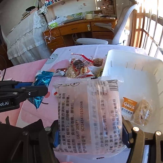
Measured from the camera, the point at (52, 102) is 33.1cm away.
The estimated depth of the point at (98, 17) from the camera is 95.1cm.
Along the camera's viewing axis, the point at (112, 25) is 84.8cm out.
From the viewpoint of this photo, the point at (146, 52) is 39.0cm away.
The distance from the camera to the point at (104, 111) comes out to 7.6cm.
In this image, the depth of the point at (34, 67) is roughly 80.0cm.
The point at (146, 52) lies at a distance from the point at (34, 67) of about 99.4cm.
The vector from the point at (104, 111) to the point at (112, 25) has a length of 112.7cm.
